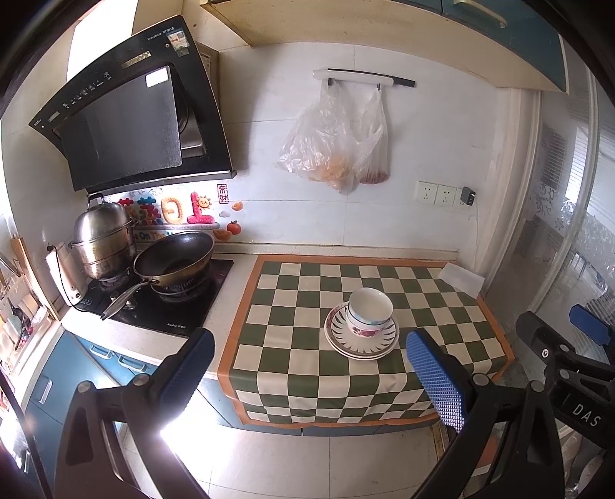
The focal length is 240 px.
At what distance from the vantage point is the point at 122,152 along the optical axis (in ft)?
1.63

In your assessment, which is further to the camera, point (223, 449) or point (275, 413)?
point (223, 449)

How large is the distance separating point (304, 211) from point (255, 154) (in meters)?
0.27

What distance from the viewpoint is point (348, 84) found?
1.894ft

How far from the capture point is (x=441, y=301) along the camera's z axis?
722 millimetres

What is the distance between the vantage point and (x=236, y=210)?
33.66 inches

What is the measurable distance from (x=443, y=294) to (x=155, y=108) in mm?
1079

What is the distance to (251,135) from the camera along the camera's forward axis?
27.32 inches

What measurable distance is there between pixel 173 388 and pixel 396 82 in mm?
849

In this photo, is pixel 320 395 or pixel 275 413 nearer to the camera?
pixel 320 395

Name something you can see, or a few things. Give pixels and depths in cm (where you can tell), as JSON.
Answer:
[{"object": "steel steamer pot", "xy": [102, 240]}, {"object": "wok", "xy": [175, 259], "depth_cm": 76.1}, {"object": "range hood", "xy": [127, 115]}, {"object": "green-and-white checkered cloth", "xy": [300, 334], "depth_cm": 61.9}, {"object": "white paper", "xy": [461, 278], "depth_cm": 80.1}]

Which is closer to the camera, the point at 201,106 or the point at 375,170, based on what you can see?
the point at 201,106

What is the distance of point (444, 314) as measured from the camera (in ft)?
2.20

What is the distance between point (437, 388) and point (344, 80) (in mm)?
783

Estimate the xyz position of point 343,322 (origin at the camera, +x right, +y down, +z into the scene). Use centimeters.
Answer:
(8.5, 16.8, 62.3)

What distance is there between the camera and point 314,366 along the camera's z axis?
536 mm

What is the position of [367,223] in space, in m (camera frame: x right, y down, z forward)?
(0.211, -0.142, 0.870)

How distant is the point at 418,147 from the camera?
0.69 m
